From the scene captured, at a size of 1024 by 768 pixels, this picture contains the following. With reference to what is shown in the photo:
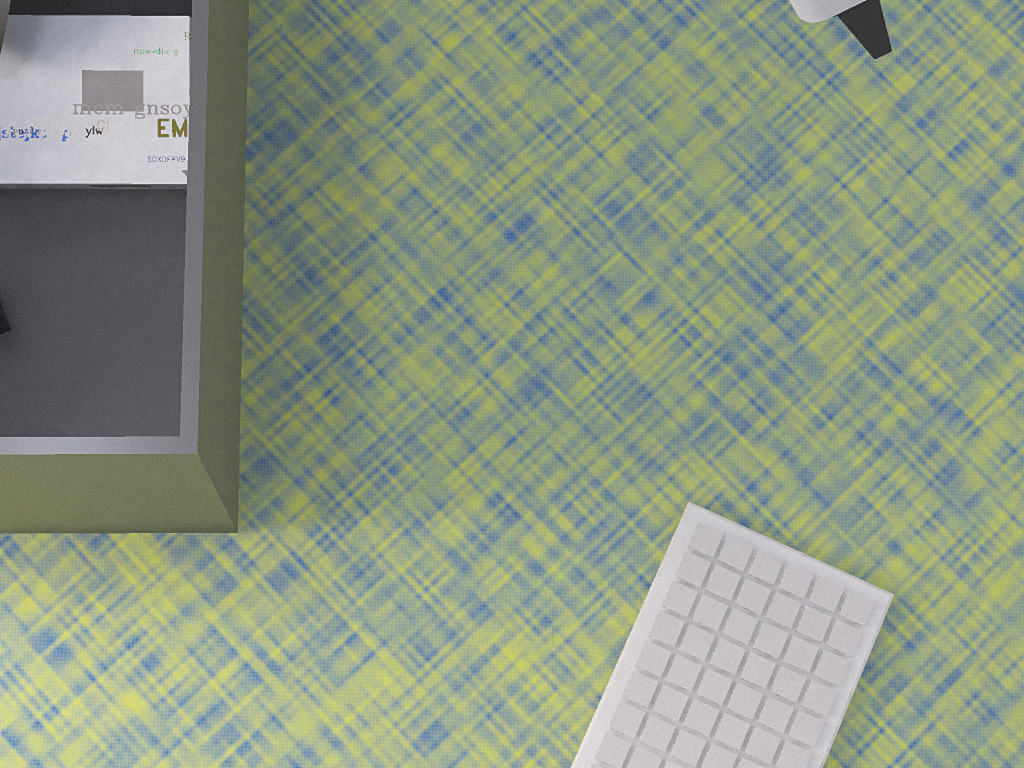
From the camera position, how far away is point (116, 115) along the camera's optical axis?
1.227 metres

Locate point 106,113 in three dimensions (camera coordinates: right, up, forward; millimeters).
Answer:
(-233, 155, 1227)

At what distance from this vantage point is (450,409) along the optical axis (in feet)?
4.159

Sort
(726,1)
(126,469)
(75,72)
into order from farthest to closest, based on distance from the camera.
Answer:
(726,1)
(75,72)
(126,469)

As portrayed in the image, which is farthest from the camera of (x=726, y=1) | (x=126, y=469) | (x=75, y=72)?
(x=726, y=1)

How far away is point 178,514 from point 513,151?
12.18 inches

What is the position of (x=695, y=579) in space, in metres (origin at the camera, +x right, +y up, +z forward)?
(0.106, -0.113, 1.231)

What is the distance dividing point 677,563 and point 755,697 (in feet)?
0.290

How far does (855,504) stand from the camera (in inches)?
49.71

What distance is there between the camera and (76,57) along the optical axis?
122.5 centimetres

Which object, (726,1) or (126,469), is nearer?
(126,469)

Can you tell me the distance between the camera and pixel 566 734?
4.016ft

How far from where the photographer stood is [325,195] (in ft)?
4.256

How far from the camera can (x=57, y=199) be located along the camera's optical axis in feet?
4.224

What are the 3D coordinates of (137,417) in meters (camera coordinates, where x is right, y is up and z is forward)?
(-0.220, -0.020, 1.257)

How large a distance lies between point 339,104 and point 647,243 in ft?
0.681

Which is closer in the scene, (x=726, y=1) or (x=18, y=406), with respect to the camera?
(x=18, y=406)

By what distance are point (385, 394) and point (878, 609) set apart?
1.032ft

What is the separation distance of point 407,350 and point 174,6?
0.861 ft

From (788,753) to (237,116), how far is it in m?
0.485

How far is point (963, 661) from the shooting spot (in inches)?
48.91

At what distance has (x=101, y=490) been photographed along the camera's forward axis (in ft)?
3.668
